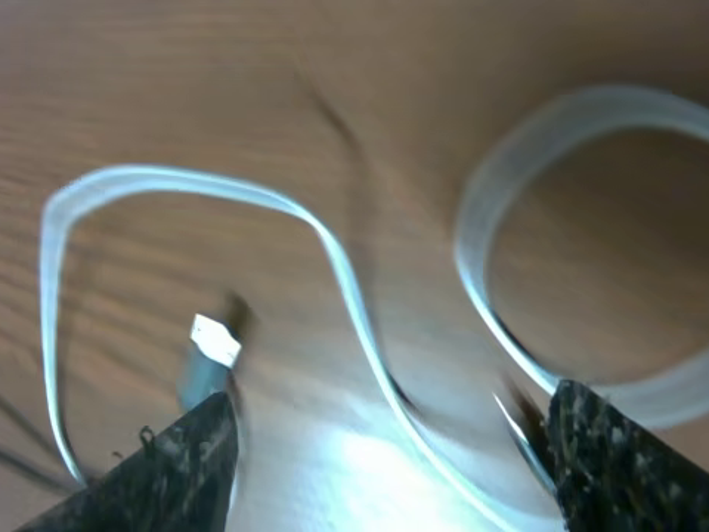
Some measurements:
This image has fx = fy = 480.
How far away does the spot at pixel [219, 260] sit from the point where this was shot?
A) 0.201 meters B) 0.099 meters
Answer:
A)
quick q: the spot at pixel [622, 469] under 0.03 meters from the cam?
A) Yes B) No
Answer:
B)
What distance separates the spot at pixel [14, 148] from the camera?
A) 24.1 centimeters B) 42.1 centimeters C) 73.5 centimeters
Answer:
A)
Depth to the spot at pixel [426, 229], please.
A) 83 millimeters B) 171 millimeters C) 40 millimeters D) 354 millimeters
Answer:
B)
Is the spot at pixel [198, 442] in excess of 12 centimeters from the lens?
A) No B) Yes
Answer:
A)
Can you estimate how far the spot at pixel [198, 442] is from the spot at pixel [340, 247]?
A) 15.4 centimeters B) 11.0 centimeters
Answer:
B)
